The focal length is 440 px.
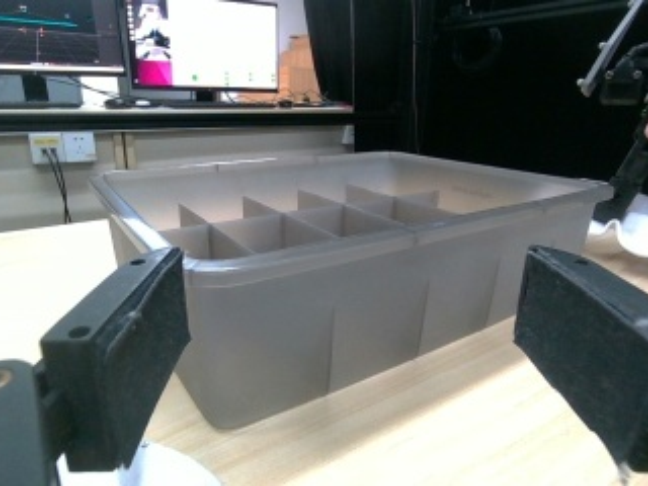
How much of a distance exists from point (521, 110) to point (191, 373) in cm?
127.0

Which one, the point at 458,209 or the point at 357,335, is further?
the point at 458,209

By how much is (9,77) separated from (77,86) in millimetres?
288

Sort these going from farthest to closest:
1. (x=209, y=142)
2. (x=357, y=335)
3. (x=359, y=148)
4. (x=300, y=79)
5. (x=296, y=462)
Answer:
(x=300, y=79) → (x=359, y=148) → (x=209, y=142) → (x=357, y=335) → (x=296, y=462)

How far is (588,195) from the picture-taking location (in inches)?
10.94

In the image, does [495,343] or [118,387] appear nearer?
[118,387]

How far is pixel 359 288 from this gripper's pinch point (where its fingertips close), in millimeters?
83

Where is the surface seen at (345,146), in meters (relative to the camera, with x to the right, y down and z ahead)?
(0.073, -0.337, 1.543)

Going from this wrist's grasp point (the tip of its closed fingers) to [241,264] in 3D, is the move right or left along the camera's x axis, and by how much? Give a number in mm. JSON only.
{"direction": "left", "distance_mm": 34}

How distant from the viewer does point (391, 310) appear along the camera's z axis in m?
0.213

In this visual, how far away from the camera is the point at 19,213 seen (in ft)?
3.903

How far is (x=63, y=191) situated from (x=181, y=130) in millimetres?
378

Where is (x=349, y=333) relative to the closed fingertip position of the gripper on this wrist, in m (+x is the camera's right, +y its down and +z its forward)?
(0.006, 0.034, 0.088)

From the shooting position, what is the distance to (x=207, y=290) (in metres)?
0.156

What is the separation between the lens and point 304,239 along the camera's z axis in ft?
1.028

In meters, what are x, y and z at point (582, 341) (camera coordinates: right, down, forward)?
(0.045, 0.017, 0.078)

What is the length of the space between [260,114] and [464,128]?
2.088 ft

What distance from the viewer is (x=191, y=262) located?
15.2 cm

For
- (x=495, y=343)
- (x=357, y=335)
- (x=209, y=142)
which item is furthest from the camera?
(x=209, y=142)

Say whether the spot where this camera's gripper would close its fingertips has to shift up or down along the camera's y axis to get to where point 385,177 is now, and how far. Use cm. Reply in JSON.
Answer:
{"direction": "up", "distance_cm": 7.9}

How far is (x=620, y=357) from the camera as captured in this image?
6.9cm

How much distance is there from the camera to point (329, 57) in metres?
1.842

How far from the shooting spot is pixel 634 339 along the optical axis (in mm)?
66

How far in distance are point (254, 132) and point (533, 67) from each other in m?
0.817

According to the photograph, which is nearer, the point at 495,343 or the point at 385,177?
the point at 495,343

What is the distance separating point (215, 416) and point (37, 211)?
1299mm

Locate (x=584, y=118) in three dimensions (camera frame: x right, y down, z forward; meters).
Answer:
(0.637, -0.306, 1.094)
